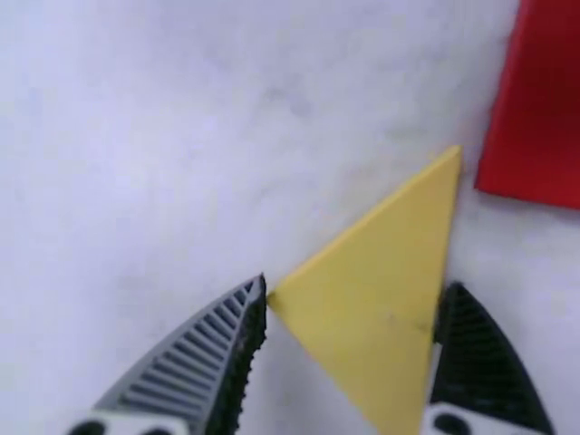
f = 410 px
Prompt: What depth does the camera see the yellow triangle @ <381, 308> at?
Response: 11.2 centimeters.

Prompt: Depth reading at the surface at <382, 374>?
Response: 11.6 centimeters.

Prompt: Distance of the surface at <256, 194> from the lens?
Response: 11.2 centimeters.

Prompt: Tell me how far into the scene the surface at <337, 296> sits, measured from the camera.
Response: 11.3 centimeters.

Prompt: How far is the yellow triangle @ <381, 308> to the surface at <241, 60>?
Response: 7.5 centimeters.

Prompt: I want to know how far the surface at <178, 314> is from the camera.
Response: 12.6 centimeters.

